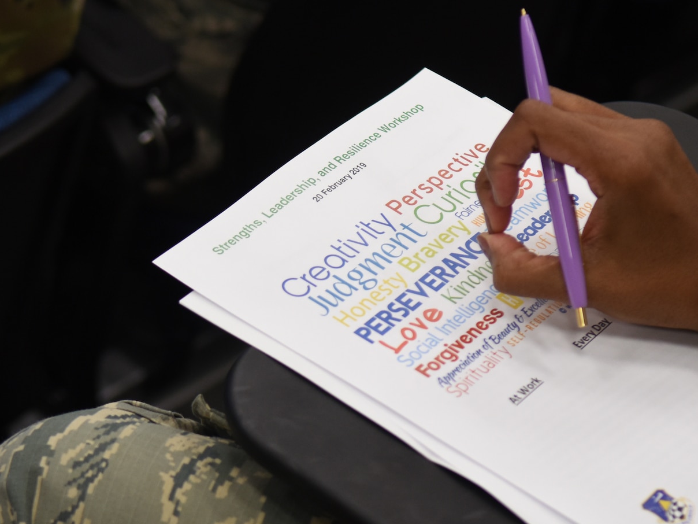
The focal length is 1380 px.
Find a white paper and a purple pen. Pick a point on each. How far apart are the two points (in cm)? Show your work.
White paper: at (582, 386), depth: about 53.9 cm
Purple pen: at (555, 177), depth: about 55.8 cm
Difference across the image: about 8.4 cm
Depth difference = 55.8 - 53.9 = 1.9 cm
Distance = sqrt(difference across the image^2 + depth difference^2) = sqrt(8.4^2 + 1.9^2) = 8.6 cm
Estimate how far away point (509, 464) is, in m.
0.516
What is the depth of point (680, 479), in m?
0.518
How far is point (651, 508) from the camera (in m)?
0.510
